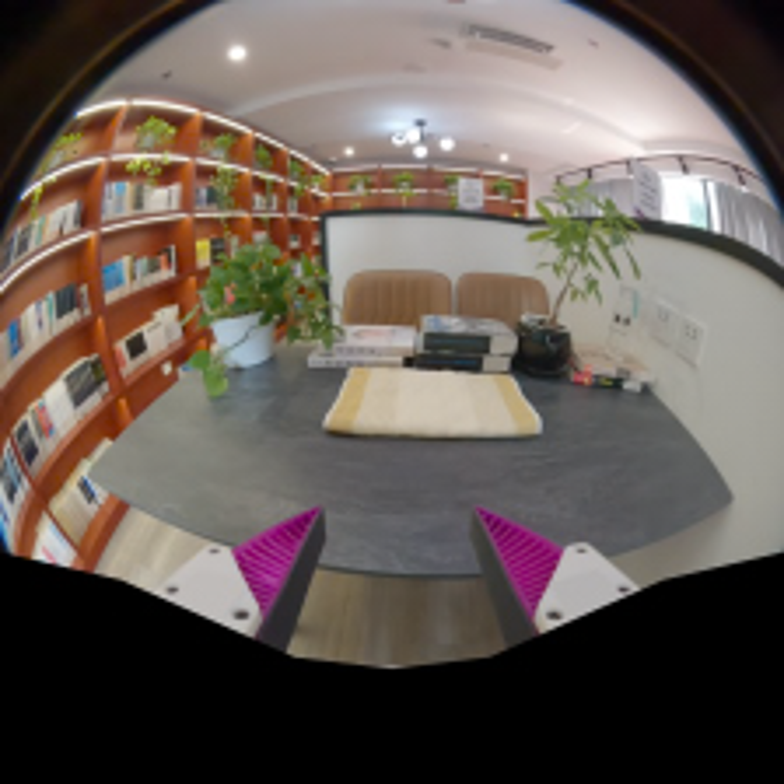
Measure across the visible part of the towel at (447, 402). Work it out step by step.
Actual size: about 33.3 cm
Endpoints: (337, 402), (526, 402)
Size in pixels = 526 - 337 = 189 px
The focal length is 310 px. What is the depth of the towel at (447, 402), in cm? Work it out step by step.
Distance = focal length * actual size / size in pixels = 310 * 33.3 / 189 = 54.6 cm
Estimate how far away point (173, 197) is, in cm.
127.5
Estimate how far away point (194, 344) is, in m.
1.868
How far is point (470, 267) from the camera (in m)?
1.562
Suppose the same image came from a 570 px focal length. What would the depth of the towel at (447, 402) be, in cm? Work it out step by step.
Distance = focal length * actual size / size in pixels = 570 * 33.3 / 189 = 100.4 cm
